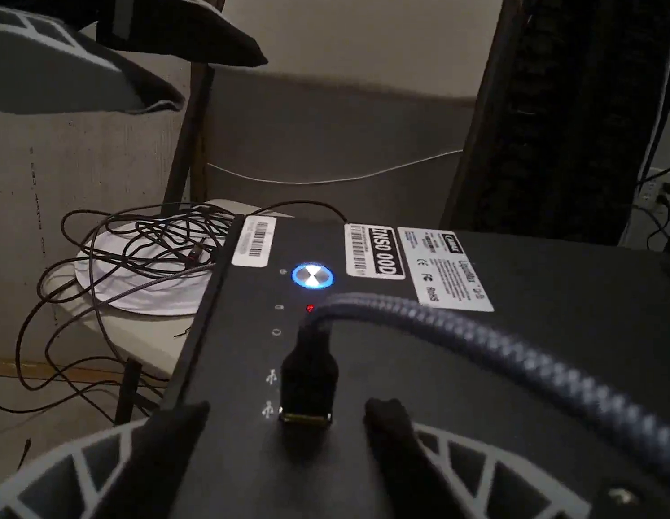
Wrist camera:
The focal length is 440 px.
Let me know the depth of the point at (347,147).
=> About 1.033 metres
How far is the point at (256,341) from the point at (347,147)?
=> About 0.933 metres
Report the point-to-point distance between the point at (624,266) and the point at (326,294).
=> About 0.163 metres
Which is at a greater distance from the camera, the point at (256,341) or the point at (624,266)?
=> The point at (624,266)
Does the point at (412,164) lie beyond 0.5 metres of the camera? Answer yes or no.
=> Yes
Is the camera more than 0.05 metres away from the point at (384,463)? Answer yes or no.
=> Yes
